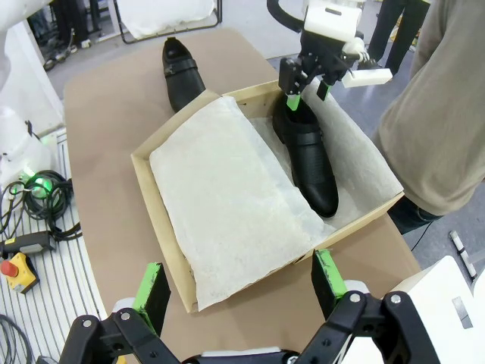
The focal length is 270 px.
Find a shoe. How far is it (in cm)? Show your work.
Position in the image: (297, 129)
Endpoints: (291, 162), (324, 149)
Size in the image = √((324 - 291)² + (162 - 149)²) = 35 px
Actual size ≈ 7.1 cm
Depth = focal length × actual size / size in the image = 270 × 7.1 / 35 = 54.8 cm
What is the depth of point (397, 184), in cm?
44.1
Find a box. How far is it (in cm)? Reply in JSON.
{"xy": [255, 100], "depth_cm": 55.0}
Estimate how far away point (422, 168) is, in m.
0.558
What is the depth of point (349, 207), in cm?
53.9
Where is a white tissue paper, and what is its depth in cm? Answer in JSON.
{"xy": [241, 220], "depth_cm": 42.9}
